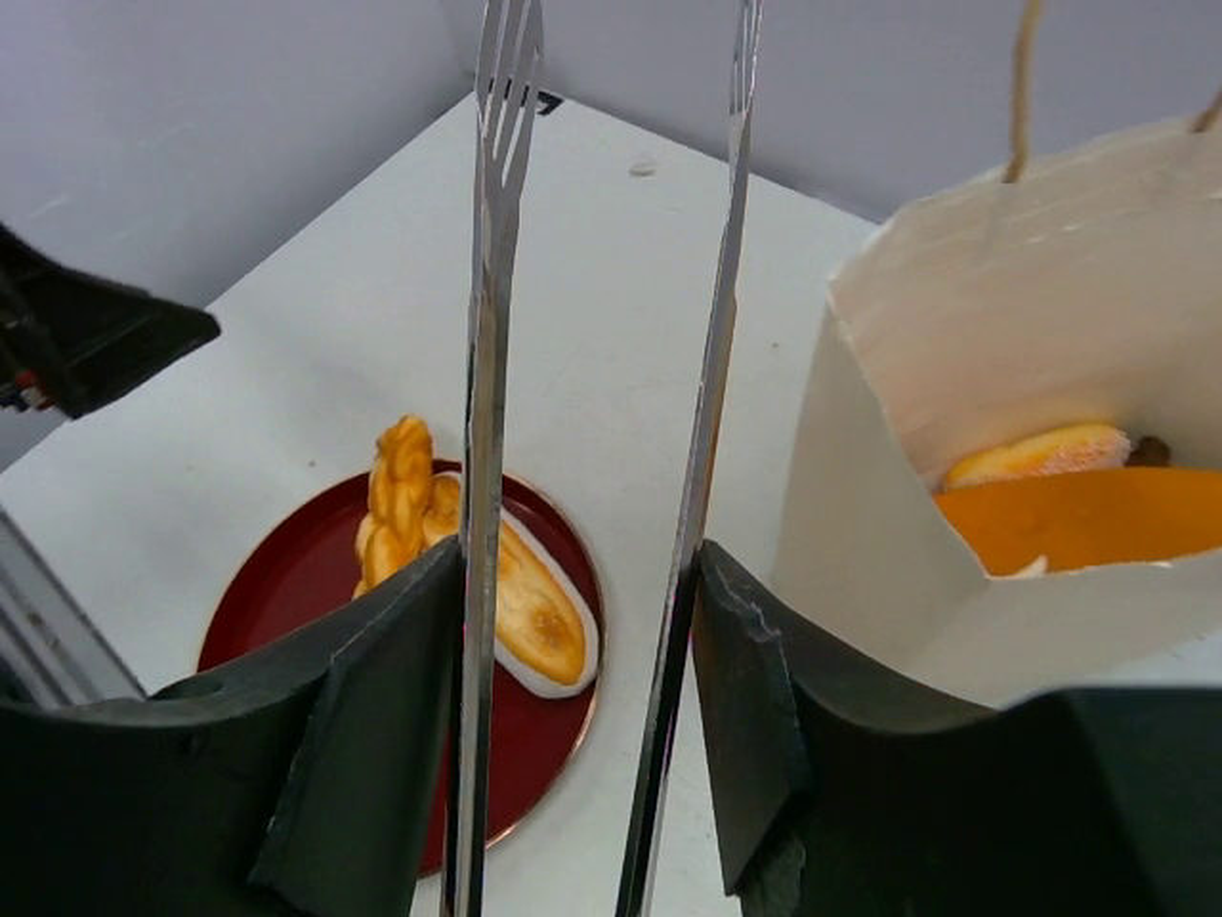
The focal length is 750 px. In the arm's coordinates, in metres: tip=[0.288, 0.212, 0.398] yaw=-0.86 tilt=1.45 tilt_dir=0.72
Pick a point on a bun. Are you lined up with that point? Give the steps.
Bun: at (1041, 455)
Going straight down, the gripper lands at: (692, 816)
Gap right in the picture: about 0.232 m
Gap up in the picture: about 0.188 m
Picture right, in the arm's axes = (cos(yaw), sin(yaw)) = (cos(-0.86), sin(-0.86)) = (0.652, -0.758)
Picture up, in the arm's axes = (-sin(yaw), cos(yaw)) = (0.758, 0.652)
Move = gap right * picture right + gap up * picture up = 0.232 * (0.652, -0.758) + 0.188 * (0.758, 0.652) = (0.294, -0.053) m
New position = tip + move = (0.288, 0.212) + (0.294, -0.053) = (0.582, 0.159) m
Distance to move = sqrt(0.294^2 + (-0.053)^2) = 0.299 m
Lined up (within 0.02 m)? 0.299 >= 0.02, so no
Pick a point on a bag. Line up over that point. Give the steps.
Bag: at (919, 440)
Going straight down, the gripper lands at: (692, 816)
Gap right in the picture: about 0.148 m
Gap up in the picture: about 0.178 m
Picture right, in the arm's axes = (cos(yaw), sin(yaw)) = (cos(-0.86), sin(-0.86)) = (0.652, -0.758)
Picture up, in the arm's axes = (-sin(yaw), cos(yaw)) = (0.758, 0.652)
Move = gap right * picture right + gap up * picture up = 0.148 * (0.652, -0.758) + 0.178 * (0.758, 0.652) = (0.231, 0.004) m
New position = tip + move = (0.288, 0.212) + (0.231, 0.004) = (0.519, 0.216) m
Distance to move = sqrt(0.231^2 + 0.004^2) = 0.231 m
Lined up before moving (within 0.02 m)? 0.231 >= 0.02, so no
